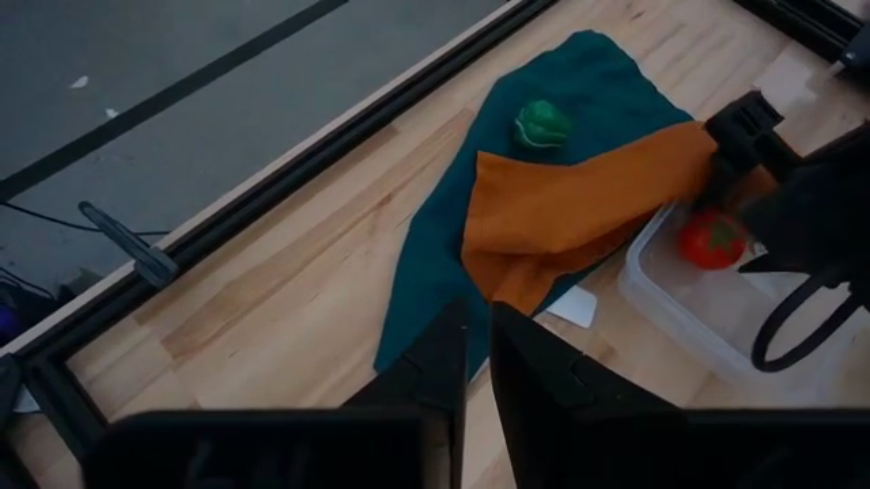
1. Which way should the red tomato at column 711, row 235 slide to reach the nearer side edge of the photo, right or left?
Right.
2. If I poke the left side of the red tomato at column 711, row 235, as seen in the image, does it move closer to the bright green toy fruit at column 541, row 122?
No.
